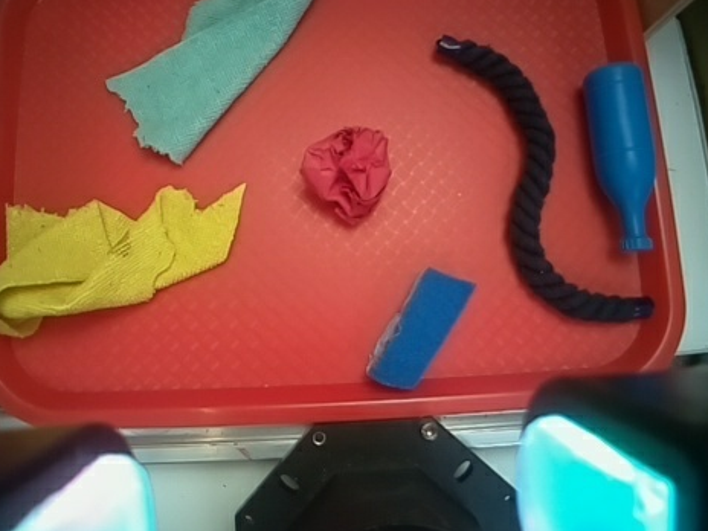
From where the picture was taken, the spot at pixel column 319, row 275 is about 11.7 in away.
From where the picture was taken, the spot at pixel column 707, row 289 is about 12.4 in away.
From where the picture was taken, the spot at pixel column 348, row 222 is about 11.7 in away.
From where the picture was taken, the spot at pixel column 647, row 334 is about 11.8 in away.
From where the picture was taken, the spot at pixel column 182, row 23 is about 12.4 in away.
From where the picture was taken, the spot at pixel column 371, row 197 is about 10.6 in away.
